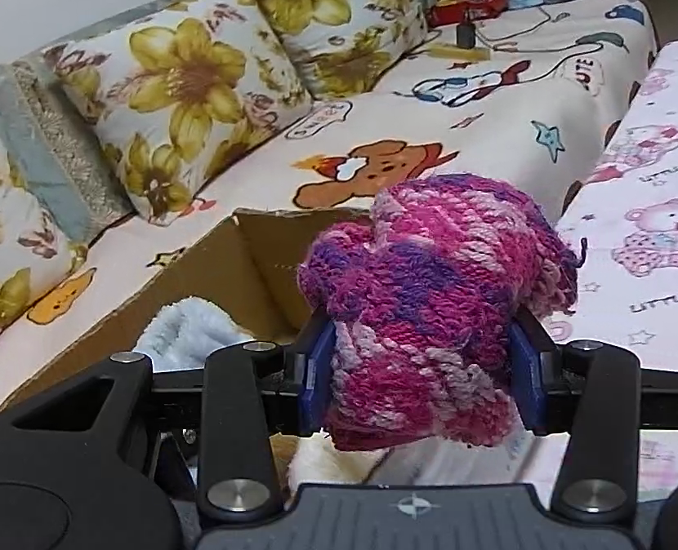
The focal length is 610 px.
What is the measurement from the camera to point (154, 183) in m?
0.891

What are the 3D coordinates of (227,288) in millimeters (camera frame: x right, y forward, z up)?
(-64, 345, -9)

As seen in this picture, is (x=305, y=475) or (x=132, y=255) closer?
(x=305, y=475)

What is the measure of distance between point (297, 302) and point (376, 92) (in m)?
0.874

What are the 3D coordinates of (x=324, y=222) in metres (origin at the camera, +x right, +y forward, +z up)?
(-0.007, 0.306, 0.026)

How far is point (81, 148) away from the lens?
92.6cm

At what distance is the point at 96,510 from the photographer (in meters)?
0.053

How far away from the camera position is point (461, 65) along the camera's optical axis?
1.185 meters

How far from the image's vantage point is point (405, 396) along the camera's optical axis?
11.0 centimetres

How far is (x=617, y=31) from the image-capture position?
1127 mm

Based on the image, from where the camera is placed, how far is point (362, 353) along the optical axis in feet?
0.368

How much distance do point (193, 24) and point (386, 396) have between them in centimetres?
96.6

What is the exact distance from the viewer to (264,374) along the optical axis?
0.102 metres

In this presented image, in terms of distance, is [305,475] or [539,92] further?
[539,92]

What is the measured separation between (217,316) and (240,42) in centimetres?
92.4

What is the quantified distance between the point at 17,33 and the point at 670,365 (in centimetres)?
110.5

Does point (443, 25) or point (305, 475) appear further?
point (443, 25)

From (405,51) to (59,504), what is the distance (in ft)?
4.493

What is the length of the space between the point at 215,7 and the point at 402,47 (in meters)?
0.474

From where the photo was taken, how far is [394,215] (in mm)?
119

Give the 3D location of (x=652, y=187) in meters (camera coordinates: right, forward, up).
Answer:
(0.235, 0.412, 0.061)

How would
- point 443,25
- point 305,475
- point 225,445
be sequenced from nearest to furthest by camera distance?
1. point 225,445
2. point 305,475
3. point 443,25

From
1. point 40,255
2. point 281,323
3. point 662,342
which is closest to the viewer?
point 662,342
